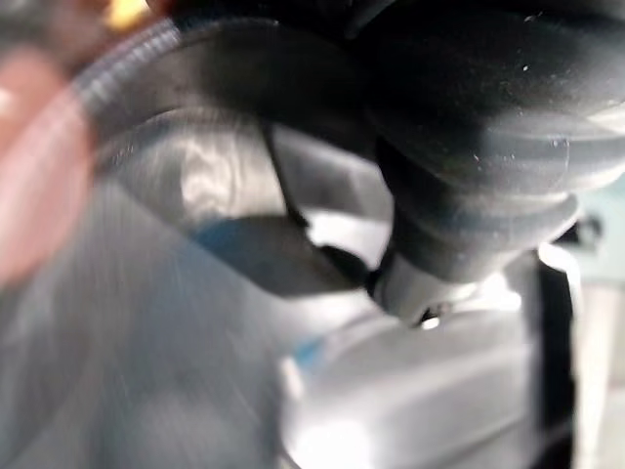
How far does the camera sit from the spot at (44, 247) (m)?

0.098 metres

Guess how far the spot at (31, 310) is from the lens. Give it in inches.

4.0 inches

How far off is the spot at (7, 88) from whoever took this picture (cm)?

8.4 centimetres

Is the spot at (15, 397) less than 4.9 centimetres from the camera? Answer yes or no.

No

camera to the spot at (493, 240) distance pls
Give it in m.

0.062 metres

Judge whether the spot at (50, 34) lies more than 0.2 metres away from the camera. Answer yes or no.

No

